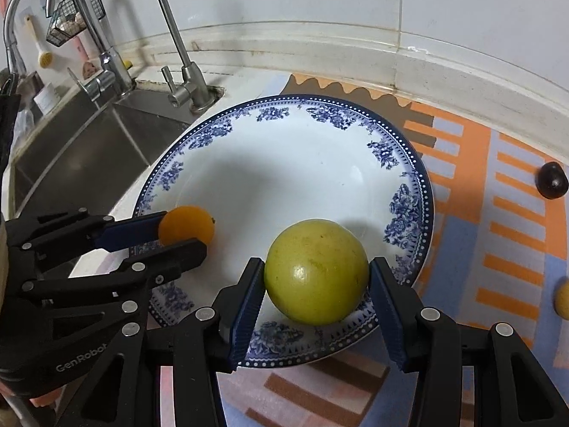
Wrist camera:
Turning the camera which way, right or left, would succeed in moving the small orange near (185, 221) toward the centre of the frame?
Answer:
Left
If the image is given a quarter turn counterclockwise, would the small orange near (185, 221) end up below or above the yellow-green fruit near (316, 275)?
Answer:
Below
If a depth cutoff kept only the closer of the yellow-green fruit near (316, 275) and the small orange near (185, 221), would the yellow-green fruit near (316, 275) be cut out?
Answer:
No
